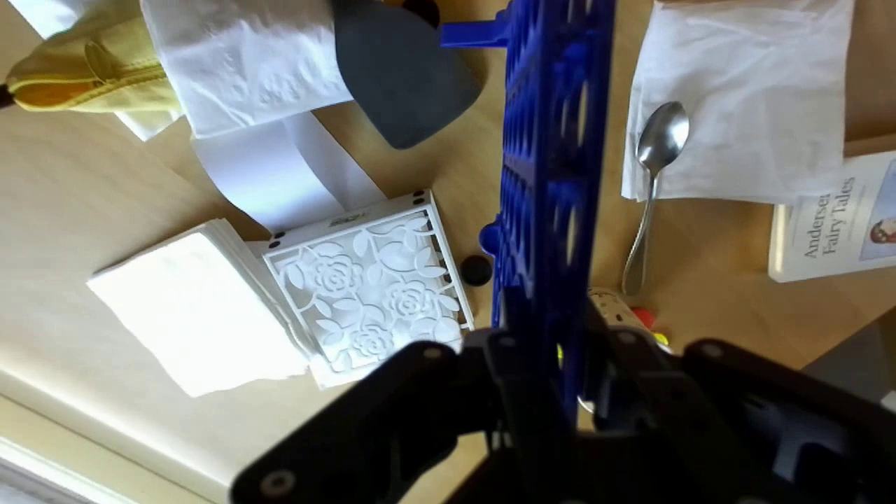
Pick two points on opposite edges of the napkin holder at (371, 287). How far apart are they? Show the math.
Physical span ≈ 15.7 cm
Edge pixels: (295, 314), (452, 262)
Span in pixels = √((452 − 295)² + (314 − 262)²) = 165 px
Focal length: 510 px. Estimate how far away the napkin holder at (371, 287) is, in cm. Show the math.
Distance = focal length × physical span / span in pixels = 510 × 15.7 / 165 = 48.5 cm
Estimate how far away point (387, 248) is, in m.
0.468
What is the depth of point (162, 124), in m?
0.434
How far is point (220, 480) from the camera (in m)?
0.648
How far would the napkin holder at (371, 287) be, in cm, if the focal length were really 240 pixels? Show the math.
Distance = focal length × physical span / span in pixels = 240 × 15.7 / 165 = 22.8 cm
